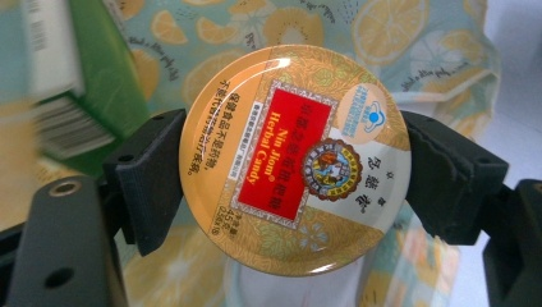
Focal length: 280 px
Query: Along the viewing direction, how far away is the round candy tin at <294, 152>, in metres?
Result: 0.076
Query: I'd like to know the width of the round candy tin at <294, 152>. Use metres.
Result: 0.064
